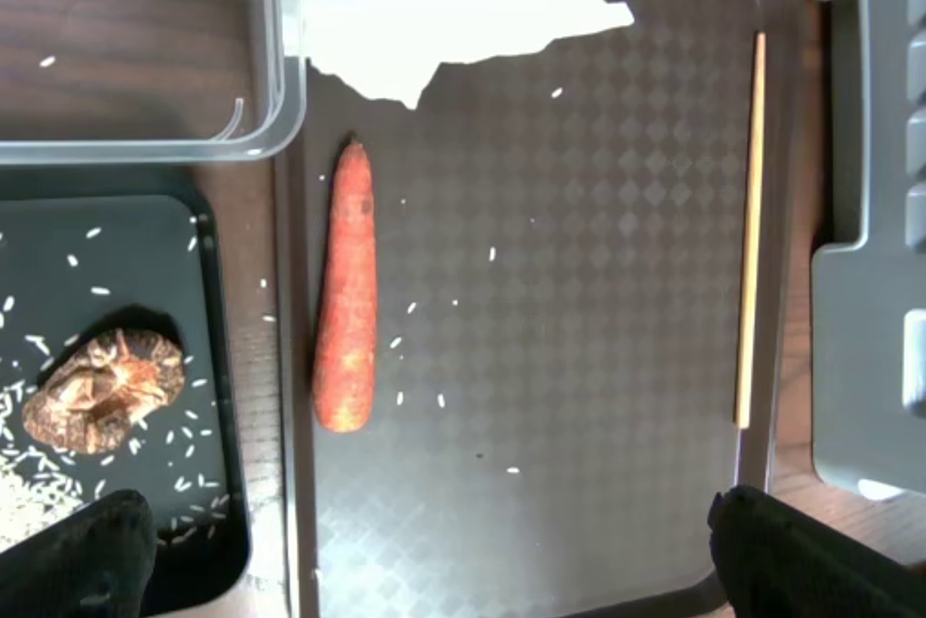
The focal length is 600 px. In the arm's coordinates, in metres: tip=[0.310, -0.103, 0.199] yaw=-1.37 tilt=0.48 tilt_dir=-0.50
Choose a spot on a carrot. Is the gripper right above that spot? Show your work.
Carrot: pixel (347, 330)
Going straight down, the gripper lands at: (302, 340)
Error right in the image: about 0.019 m
Error up in the image: about 0.006 m
Image right, in the arm's axes = (cos(yaw), sin(yaw)) = (cos(-1.37), sin(-1.37)) = (0.199, -0.980)
Image up, in the arm's axes = (-sin(yaw), cos(yaw)) = (0.980, 0.199)
Move = error right * image right + error up * image up = 0.019 * (0.199, -0.980) + 0.006 * (0.980, 0.199) = (0.010, -0.017) m
Target = tip + move = (0.310, -0.103) + (0.010, -0.017) = (0.320, -0.120) m
Length of the move = sqrt(0.010^2 + (-0.017)^2) = 0.01972 m
Lined up (within 0.02 m)? 0.01972 < 0.02, so yes
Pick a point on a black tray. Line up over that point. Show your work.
Black tray: pixel (496, 516)
Going straight down, the gripper lands at: (302, 340)
Error right in the image: about 0.107 m
Error up in the image: about -0.105 m
Image right, in the arm's axes = (cos(yaw), sin(yaw)) = (cos(-1.37), sin(-1.37)) = (0.199, -0.980)
Image up, in the arm's axes = (-sin(yaw), cos(yaw)) = (0.980, 0.199)
Move = error right * image right + error up * image up = 0.107 * (0.199, -0.980) + (-0.105) * (0.980, 0.199) = (-0.082, -0.126) m
Target = tip + move = (0.310, -0.103) + (-0.082, -0.126) = (0.228, -0.229) m
Length of the move = sqrt((-0.082)^2 + (-0.126)^2) = 0.150 m
Lined up before the move (within 0.02 m)? 0.150 >= 0.02, so no
